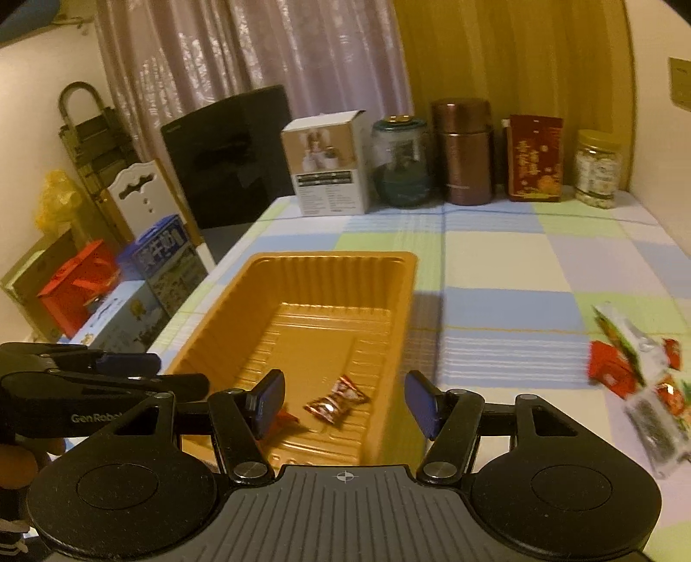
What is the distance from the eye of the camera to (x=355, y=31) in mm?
1042

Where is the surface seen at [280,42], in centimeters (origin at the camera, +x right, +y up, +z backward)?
(-30.1, 122.6, -115.9)

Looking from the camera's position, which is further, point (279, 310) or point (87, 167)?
point (87, 167)

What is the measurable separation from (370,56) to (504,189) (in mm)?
1003

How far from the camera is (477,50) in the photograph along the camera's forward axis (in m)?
0.435

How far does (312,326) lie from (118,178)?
4.169 ft

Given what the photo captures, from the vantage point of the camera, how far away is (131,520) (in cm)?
3.6

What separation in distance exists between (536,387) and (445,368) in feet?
0.305

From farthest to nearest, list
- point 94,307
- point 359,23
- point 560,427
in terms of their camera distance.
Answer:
point 359,23
point 94,307
point 560,427

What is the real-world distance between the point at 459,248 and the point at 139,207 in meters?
1.322

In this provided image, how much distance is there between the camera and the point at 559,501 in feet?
0.134

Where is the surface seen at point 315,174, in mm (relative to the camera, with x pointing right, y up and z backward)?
(-50, 230, -566)

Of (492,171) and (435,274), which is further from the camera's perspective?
(492,171)

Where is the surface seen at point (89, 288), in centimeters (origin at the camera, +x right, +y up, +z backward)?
(-84.6, 3.6, -83.3)

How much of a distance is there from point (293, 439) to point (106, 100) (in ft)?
8.226

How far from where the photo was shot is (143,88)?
1.386 m

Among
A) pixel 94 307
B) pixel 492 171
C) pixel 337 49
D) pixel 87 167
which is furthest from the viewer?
pixel 87 167

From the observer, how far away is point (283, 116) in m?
0.883

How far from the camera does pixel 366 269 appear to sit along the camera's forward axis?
0.371m

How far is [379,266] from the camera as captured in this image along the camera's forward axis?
1.198ft

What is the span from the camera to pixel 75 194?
1287mm

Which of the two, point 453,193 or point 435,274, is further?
point 453,193

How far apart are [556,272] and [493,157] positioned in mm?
267
